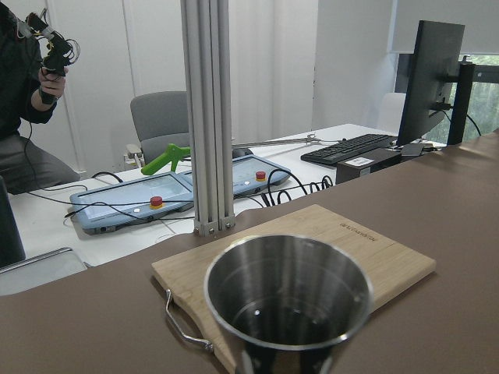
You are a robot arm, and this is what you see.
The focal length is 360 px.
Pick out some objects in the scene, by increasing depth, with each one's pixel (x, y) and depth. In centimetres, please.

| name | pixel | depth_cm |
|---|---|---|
| wooden cutting board | [391, 266] | 50.2 |
| red emergency stop button | [155, 202] | 88.9 |
| blue control panel | [107, 209] | 89.0 |
| black computer monitor | [434, 63] | 100.6 |
| red emergency stop button | [260, 176] | 104.1 |
| blue control panel | [245, 181] | 105.2 |
| black box | [373, 160] | 108.5 |
| black keyboard | [347, 149] | 130.7 |
| gray office chair | [160, 119] | 209.5 |

